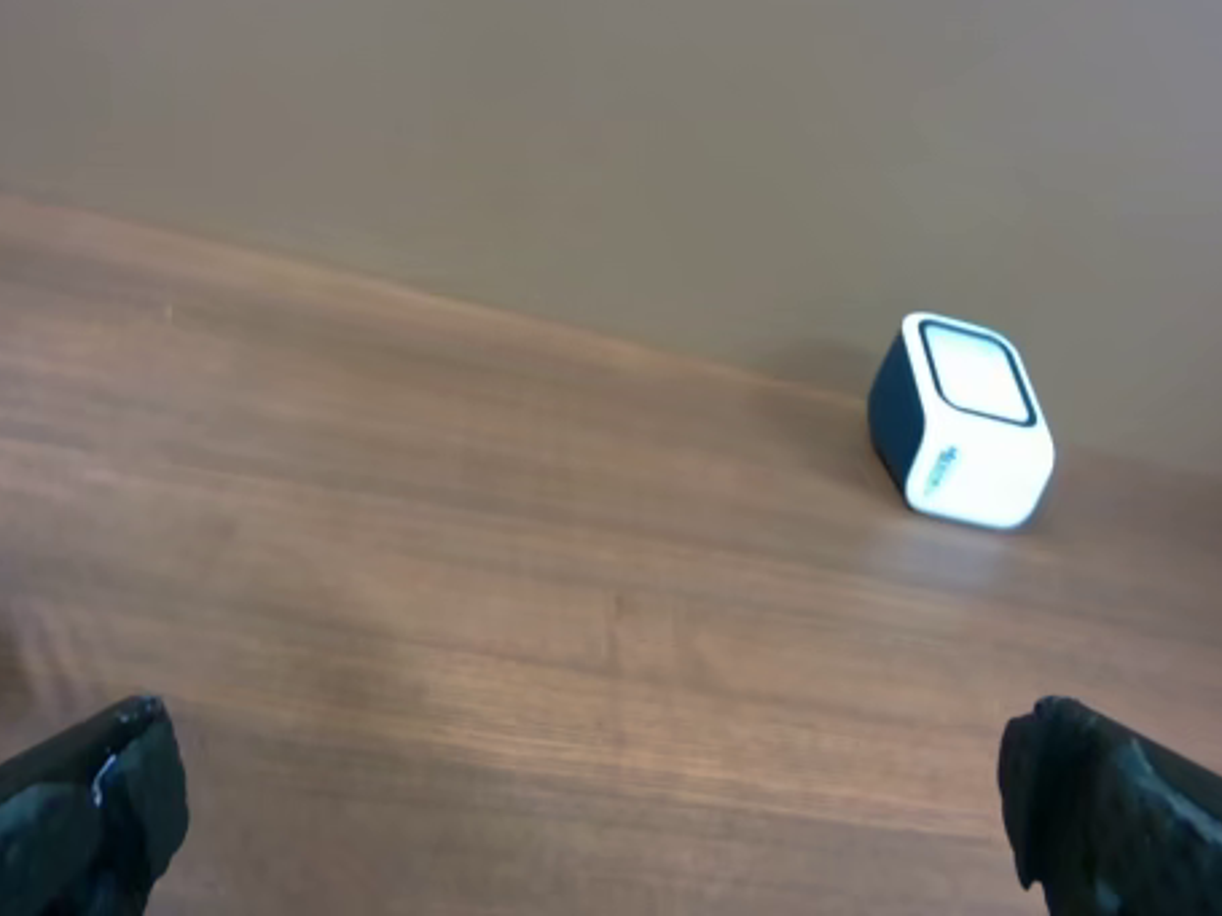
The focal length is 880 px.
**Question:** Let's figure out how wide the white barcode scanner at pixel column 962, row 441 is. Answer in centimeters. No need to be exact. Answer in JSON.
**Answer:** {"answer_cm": 12}

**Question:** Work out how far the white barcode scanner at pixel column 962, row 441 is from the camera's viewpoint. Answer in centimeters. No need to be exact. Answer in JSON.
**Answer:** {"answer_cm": 51}

